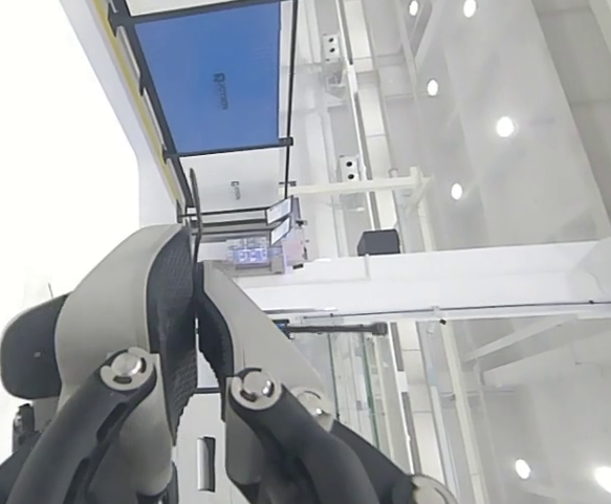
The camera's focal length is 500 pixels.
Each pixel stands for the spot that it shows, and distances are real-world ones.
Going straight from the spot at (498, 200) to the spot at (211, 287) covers 505 cm.
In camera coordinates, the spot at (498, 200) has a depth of 484 cm.
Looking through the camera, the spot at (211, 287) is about 12 cm away.
